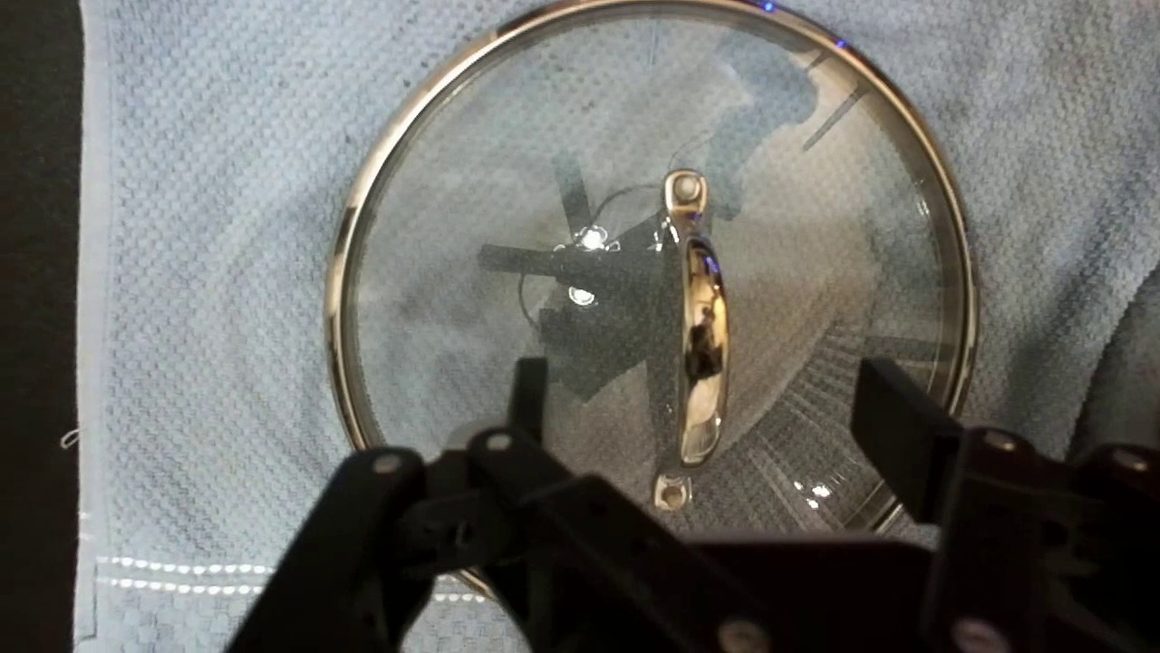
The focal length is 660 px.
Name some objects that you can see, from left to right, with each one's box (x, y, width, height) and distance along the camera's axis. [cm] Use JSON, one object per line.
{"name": "light blue towel", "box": [75, 0, 1085, 651], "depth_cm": 24.0}
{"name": "glass pot lid", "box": [326, 0, 650, 531], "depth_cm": 25.1}

